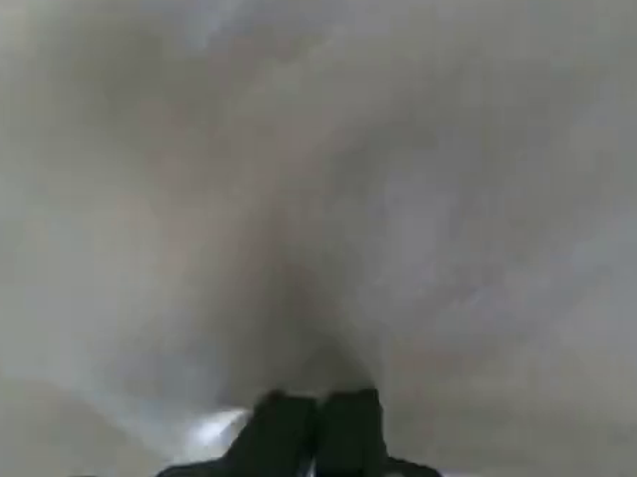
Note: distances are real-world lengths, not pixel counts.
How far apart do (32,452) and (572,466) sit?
0.525 feet

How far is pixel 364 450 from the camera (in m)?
0.11

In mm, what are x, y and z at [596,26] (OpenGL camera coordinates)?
(56, 43, -108)

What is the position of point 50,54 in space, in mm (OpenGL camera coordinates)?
(-55, 38, -117)

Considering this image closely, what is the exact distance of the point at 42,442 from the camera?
0.548 feet

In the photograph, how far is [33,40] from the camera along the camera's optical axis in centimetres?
11.6

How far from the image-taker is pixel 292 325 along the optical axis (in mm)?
144

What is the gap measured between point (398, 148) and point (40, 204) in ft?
0.28

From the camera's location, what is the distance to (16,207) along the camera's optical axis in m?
0.13

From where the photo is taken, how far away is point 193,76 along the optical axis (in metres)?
0.12

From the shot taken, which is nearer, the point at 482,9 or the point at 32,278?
the point at 482,9

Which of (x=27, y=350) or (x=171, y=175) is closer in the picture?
(x=171, y=175)

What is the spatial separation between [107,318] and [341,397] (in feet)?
0.21

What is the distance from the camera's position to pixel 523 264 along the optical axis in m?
0.13

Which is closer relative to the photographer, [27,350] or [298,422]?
[298,422]

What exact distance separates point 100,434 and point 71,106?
0.10 m

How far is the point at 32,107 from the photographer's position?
122mm

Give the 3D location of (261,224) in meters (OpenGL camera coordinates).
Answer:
(-0.013, 0.003, -0.133)

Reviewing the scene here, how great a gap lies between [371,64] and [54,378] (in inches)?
4.73

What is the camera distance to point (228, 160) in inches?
4.90

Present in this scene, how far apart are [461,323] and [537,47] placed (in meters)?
0.07
